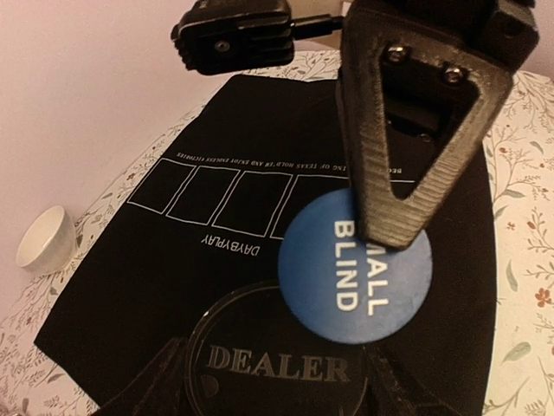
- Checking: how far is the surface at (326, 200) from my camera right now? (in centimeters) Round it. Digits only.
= 9
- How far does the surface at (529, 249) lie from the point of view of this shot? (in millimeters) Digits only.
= 206
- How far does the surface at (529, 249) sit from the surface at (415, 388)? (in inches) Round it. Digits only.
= 10
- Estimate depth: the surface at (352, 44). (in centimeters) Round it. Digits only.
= 8
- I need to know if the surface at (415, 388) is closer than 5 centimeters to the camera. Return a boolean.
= false
